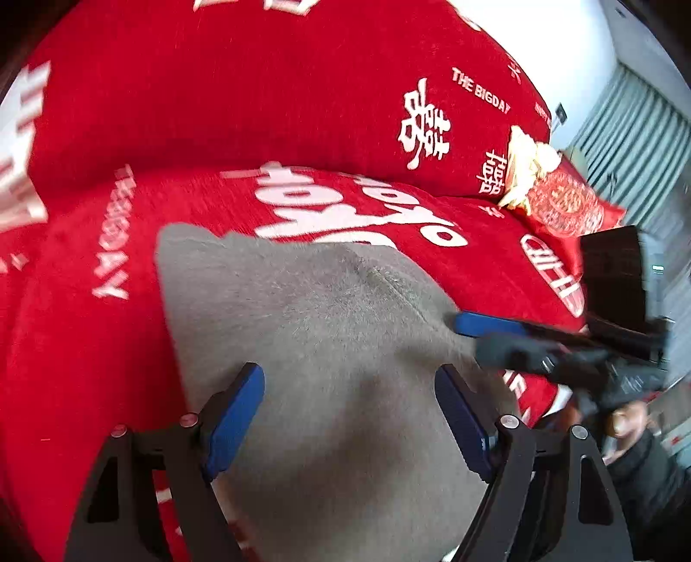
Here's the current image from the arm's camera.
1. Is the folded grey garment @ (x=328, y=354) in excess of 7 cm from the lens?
yep
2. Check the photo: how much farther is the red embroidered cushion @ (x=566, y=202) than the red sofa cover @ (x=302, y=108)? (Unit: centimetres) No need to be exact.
~31 cm
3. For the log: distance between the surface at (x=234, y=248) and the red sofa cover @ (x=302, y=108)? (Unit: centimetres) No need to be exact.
~28 cm
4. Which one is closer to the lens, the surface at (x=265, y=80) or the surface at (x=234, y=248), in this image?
the surface at (x=234, y=248)
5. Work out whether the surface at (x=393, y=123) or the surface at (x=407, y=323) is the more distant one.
the surface at (x=393, y=123)
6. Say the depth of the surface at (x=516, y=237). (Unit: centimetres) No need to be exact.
~61 cm
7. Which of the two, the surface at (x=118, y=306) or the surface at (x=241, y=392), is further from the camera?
the surface at (x=118, y=306)
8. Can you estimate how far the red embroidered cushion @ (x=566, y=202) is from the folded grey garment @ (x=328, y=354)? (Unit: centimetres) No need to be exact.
~95 cm
